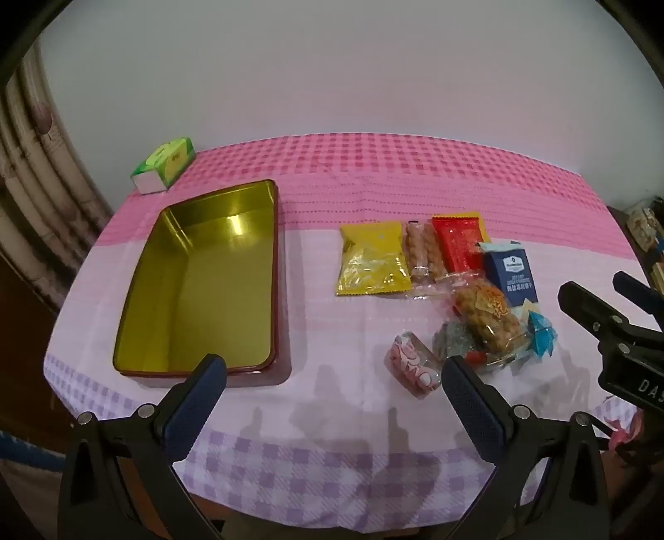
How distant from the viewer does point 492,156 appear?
41.2cm

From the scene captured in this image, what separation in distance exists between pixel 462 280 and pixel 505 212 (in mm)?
195

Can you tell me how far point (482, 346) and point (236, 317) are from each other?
0.234 meters

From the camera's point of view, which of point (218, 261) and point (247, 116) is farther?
point (247, 116)

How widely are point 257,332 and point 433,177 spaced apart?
342 millimetres

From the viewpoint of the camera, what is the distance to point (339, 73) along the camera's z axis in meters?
0.369

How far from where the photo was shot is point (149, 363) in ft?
0.720

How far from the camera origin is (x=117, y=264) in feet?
1.035

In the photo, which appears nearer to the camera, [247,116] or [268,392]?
[268,392]

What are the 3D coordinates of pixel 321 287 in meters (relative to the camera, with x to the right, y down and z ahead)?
(-0.011, 0.006, 0.263)

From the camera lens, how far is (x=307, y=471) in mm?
161

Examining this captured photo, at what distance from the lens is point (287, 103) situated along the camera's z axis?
42.6 cm

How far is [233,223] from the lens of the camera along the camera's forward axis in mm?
329

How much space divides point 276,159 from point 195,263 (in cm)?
25.3

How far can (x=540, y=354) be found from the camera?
0.158 meters

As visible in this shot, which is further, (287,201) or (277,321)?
(287,201)

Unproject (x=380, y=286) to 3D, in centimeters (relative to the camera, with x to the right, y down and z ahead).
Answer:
(4.7, 0.5, 24.6)

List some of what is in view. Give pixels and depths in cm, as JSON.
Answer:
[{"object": "tin", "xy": [199, 283], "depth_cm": 27.7}]
